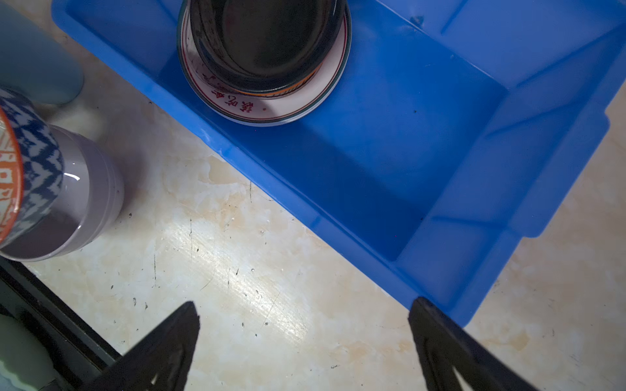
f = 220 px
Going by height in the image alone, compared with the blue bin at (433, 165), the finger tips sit lower.
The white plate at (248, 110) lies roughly 19.1 centimetres from the fingertips.
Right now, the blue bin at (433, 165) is 20.7 centimetres from the gripper tips.
